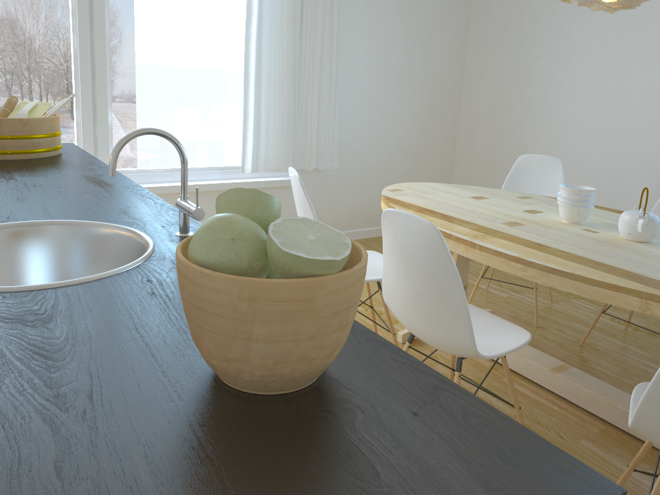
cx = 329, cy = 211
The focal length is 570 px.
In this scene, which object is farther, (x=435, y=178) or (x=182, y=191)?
(x=435, y=178)

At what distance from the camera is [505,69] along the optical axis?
464 cm

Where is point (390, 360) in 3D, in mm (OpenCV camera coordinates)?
(73, 178, 681)

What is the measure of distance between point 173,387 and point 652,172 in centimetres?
391

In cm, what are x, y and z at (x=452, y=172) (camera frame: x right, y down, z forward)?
(112, -36, 520)

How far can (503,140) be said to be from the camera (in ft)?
15.4

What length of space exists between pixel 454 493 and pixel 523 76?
14.7 ft

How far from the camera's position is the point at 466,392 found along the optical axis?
0.62 m

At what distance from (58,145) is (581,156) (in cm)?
350

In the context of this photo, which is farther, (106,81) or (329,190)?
(329,190)

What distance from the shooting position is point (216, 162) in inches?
157

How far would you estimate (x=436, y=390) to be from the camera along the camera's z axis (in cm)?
62

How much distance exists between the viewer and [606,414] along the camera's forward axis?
7.46 ft

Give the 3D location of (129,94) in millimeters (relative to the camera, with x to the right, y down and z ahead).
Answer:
(-1251, -732, 3567)

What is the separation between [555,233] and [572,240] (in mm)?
93

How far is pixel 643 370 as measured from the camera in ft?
8.99

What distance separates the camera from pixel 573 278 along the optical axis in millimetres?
1795

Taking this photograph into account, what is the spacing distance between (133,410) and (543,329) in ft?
9.75

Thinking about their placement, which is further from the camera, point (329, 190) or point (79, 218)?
point (329, 190)

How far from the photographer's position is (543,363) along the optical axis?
2.55m

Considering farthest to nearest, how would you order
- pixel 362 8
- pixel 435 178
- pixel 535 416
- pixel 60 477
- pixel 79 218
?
pixel 435 178
pixel 362 8
pixel 535 416
pixel 79 218
pixel 60 477

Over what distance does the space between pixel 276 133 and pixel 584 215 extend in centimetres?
218

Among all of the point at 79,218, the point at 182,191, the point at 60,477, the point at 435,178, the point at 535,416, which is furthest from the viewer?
the point at 435,178
